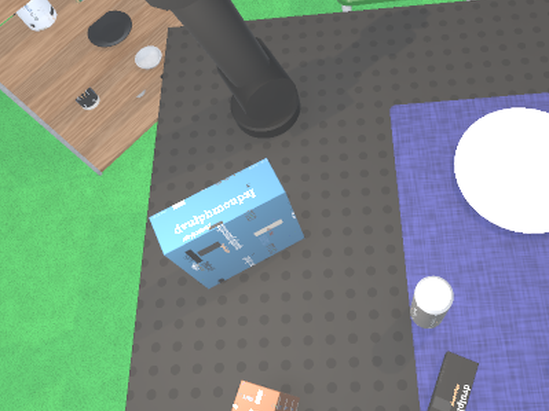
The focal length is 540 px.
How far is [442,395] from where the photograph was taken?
0.78 meters

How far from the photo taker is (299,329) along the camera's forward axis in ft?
2.92

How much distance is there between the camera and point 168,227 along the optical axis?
76.4cm

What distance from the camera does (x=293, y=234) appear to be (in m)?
0.90

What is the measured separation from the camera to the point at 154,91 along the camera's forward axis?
6.929 feet

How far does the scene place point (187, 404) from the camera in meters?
0.88
